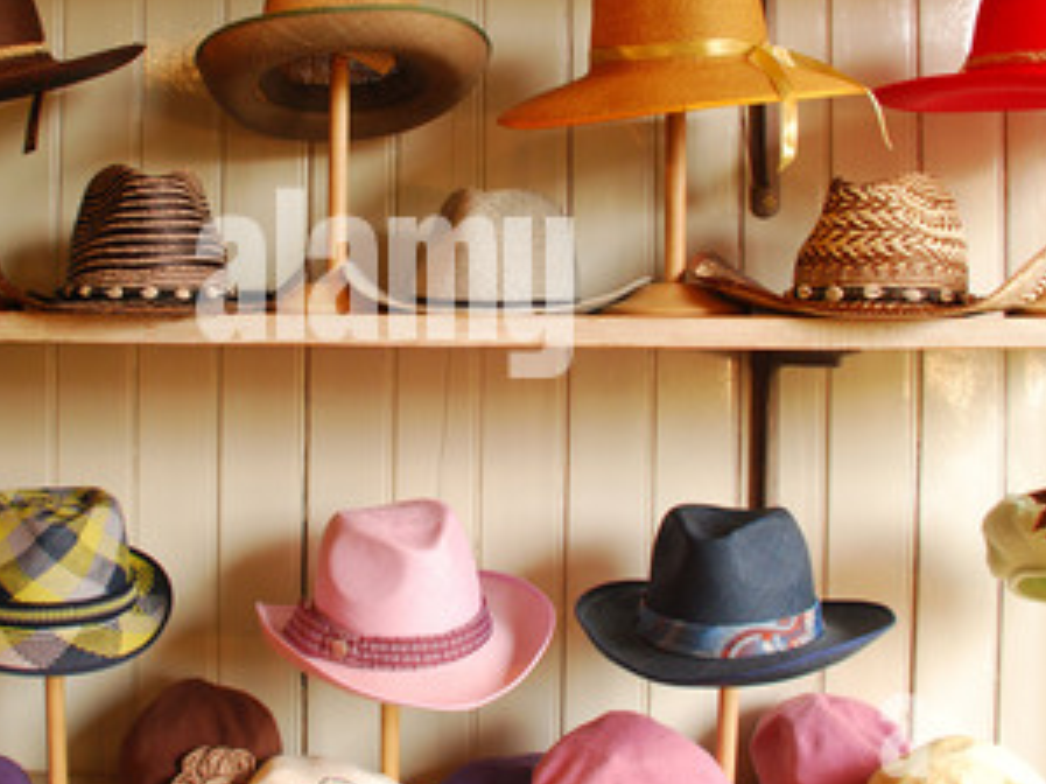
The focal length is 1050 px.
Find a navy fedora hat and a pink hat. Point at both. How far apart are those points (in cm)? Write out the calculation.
Navy fedora hat: at (725, 603), depth ≈ 100.0 cm
Pink hat: at (411, 614), depth ≈ 102.2 cm
Gap in the image plane ≈ 29.9 cm
Depth gap = 102.2 − 100.0 = 2.2 cm
Distance = √(gap in the image plane² + depth gap²) = √(29.9² + 2.2²) = 30.0 cm
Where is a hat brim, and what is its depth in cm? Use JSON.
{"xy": [879, 309], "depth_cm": 92.5}
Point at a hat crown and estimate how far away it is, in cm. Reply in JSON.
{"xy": [397, 572], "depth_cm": 102.6}
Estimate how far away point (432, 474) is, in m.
1.226
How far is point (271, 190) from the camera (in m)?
1.224
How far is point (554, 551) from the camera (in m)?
1.219
